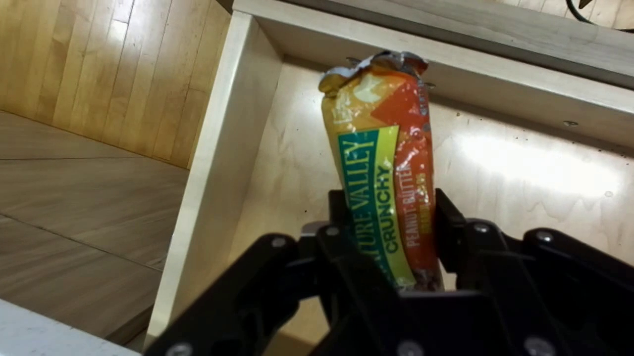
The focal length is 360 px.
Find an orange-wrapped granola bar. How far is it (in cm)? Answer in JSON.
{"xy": [382, 172], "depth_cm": 14.5}
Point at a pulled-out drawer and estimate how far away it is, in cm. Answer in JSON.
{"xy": [231, 138], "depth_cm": 25.0}
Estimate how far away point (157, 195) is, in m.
0.662
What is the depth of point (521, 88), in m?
0.208
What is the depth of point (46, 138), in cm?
85.5
